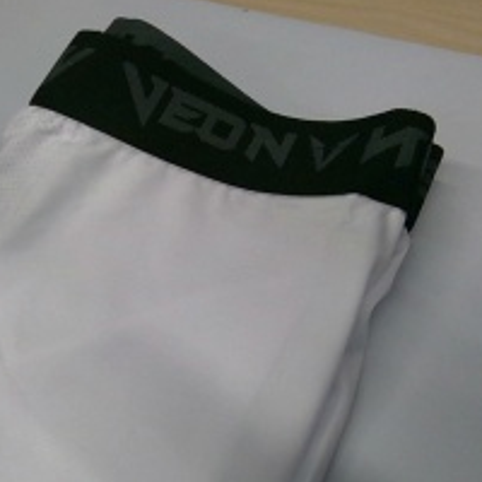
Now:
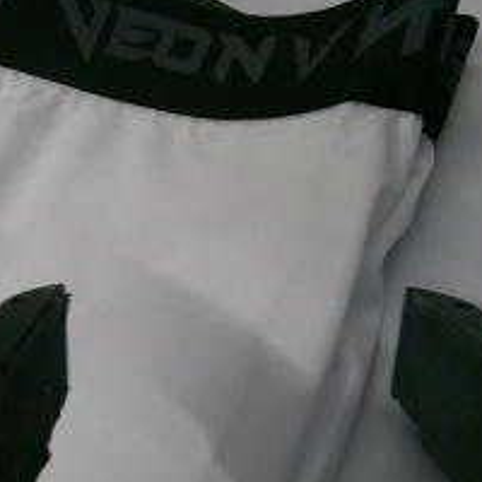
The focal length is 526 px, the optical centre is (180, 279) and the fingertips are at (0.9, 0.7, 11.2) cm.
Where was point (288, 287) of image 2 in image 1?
[296, 329]
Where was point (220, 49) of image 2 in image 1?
[252, 135]
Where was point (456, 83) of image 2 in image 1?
[426, 191]
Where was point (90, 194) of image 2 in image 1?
[130, 232]
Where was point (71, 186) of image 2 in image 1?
[115, 223]
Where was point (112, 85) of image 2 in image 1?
[161, 148]
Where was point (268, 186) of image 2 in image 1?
[284, 247]
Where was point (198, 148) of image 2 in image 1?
[229, 209]
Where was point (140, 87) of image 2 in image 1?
[185, 154]
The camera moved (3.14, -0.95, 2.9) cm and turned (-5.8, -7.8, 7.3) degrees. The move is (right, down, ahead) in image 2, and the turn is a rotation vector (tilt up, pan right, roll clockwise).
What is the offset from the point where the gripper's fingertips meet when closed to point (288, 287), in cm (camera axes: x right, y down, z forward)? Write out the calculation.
Match in image 1: (296, 329)
Lens distortion: small
Without the rotation = (296, 329) rotated by (5.8, 7.8, -7.3) degrees = (376, 256)
Disparity in x = 376 - 288 = 88 px
Pixels from centre = 376 - 180 = 196 px
Depth = (focal length * move right - pixels from centre * move ahead) / disparity = (526 * 3.14 - 196 * 2.9) / 88 = (1651.64 - 568.4) / 88 = 1083.24 / 88 = 12.3 cm
Right of the camera = (x - centre x) * depth / focal length = (288 - 180) * 12.3 / 526 = 2.5 cm
Down from the camera = (y - centre y) * depth / focal length = (287 - 279) * 12.3 / 526 = 0.2 cm
From the fingertips = (right, down, depth) - fingertips = (2.5, 0.2, 12.3) - (0.9, 0.7, 11.2) = (1.6, -0.5, 1.1) cm
If I closed now, would that point be between the fingertips? maybe
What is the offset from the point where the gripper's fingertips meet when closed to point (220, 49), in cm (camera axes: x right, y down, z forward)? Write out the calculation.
Match in image 1: (252, 135)
Lens distortion: small
Without the rotation = (252, 135) rotated by (5.8, 7.8, -7.3) degrees = (307, 58)
Disparity in x = 307 - 220 = 87 px
Pixels from centre = 307 - 180 = 127 px
Depth = (focal length * move right - pixels from centre * move ahead) / disparity = (526 * 3.14 - 127 * 2.9) / 87 = (1651.64 - 368.3) / 87 = 1283.34 / 87 = 14.8 cm
Right of the camera = (x - centre x) * depth / focal length = (220 - 180) * 14.8 / 526 = 1.1 cm
Down from the camera = (y - centre y) * depth / focal length = (49 - 279) * 14.8 / 526 = -6.5 cm
From the fingertips = (right, down, depth) - fingertips = (1.1, -6.5, 14.8) - (0.9, 0.7, 11.2) = (0.2, -7.2, 3.6) cm
If I closed now, would that point be between the fingertips? no
